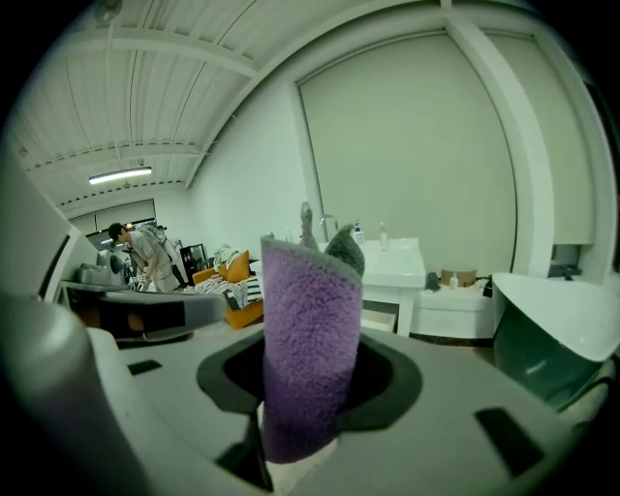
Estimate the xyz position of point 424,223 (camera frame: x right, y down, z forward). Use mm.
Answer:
(787, -189, 862)

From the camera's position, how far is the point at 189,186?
3.170 m

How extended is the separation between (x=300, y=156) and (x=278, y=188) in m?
0.366

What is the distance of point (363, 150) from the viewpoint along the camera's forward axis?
0.954 metres

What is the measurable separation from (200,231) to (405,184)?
165.24 inches

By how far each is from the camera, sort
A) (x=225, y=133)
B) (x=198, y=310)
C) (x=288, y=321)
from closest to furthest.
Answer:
(x=288, y=321) < (x=198, y=310) < (x=225, y=133)

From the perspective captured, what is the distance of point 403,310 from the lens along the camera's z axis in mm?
484

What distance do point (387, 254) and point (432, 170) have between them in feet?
2.233

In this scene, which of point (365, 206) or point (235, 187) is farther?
point (235, 187)

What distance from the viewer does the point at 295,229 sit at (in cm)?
130.4

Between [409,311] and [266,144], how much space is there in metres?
1.734

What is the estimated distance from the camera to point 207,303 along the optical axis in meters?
0.107

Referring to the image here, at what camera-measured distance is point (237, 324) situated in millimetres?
1203

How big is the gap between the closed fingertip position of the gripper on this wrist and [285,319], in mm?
42

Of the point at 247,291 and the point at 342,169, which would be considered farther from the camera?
the point at 247,291

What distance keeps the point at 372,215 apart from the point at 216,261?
90.77 inches

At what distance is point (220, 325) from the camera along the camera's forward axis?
1.487 meters

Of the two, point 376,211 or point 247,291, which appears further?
point 247,291

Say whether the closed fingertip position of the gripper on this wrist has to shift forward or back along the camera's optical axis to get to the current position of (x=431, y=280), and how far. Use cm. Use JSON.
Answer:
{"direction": "forward", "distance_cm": 70.4}

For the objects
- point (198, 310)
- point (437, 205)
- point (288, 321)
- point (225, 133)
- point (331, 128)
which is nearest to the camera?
point (288, 321)

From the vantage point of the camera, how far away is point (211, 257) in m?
3.005

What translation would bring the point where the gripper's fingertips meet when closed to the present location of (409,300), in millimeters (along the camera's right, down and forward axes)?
(365, 132, 357)

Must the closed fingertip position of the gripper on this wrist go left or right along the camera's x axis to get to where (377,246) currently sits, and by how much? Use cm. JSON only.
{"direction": "right", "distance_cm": 42.3}

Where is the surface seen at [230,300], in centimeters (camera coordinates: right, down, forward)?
(-71.5, 44.2, 115.0)

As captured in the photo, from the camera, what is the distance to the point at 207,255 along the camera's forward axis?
318.3 centimetres

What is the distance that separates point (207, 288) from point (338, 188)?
209.5 cm

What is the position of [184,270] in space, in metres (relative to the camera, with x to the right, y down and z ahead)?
(-3.359, 0.537, 3.135)
